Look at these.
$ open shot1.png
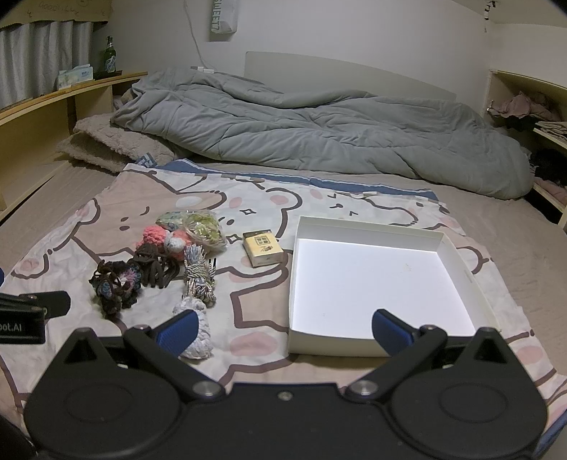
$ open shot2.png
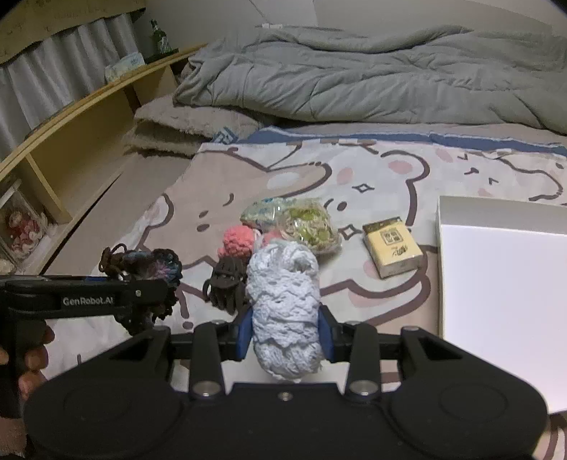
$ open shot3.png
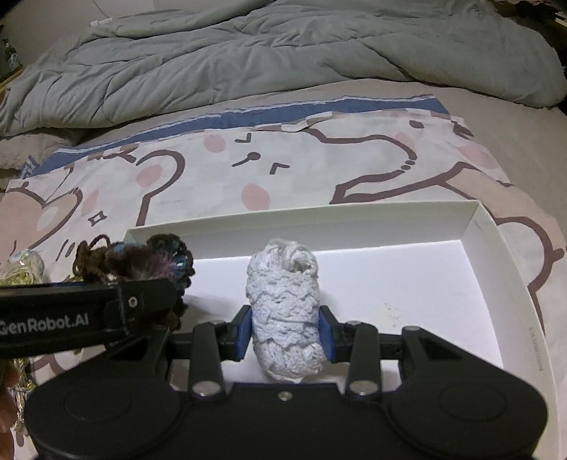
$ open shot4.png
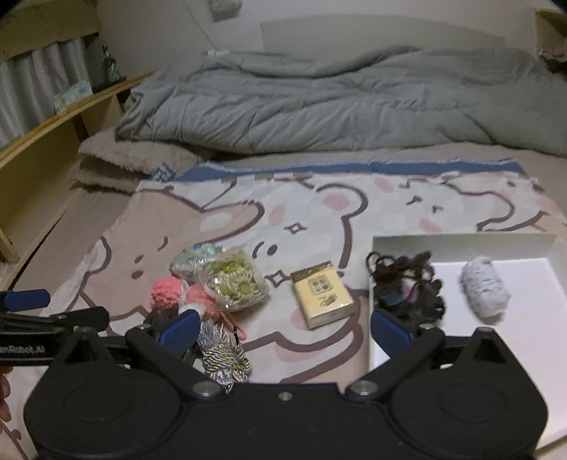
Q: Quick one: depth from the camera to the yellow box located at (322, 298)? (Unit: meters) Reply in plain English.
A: Maybe 0.289 meters.
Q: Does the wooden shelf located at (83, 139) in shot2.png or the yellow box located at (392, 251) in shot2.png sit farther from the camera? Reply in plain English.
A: I'd go with the wooden shelf.
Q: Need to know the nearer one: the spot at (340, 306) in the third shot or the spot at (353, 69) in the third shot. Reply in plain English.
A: The spot at (340, 306) in the third shot, I think.
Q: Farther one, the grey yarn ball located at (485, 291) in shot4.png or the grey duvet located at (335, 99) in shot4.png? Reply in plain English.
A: The grey duvet is more distant.
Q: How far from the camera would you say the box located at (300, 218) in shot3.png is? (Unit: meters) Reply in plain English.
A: Estimated at 0.207 meters.
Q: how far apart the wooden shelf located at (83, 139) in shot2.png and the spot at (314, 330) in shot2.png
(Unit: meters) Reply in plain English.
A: That's roughly 1.134 meters.
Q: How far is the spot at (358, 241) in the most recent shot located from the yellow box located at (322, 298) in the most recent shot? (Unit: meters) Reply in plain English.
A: approx 0.130 meters
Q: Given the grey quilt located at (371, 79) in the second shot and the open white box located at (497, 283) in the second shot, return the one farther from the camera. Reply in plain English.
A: The grey quilt.
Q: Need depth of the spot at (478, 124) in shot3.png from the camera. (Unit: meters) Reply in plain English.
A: 0.374 meters from the camera.
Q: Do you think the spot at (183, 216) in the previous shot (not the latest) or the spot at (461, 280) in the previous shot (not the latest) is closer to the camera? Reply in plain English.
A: The nearer one is the spot at (461, 280) in the previous shot (not the latest).
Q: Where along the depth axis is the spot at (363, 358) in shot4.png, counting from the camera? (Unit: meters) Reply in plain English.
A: I'd say 0.244 meters.
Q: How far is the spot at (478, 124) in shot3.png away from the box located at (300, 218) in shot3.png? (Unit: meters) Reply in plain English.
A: Close to 0.436 meters.
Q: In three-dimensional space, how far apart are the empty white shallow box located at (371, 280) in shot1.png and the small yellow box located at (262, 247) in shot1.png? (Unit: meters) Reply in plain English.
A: Somewhere around 0.196 meters.
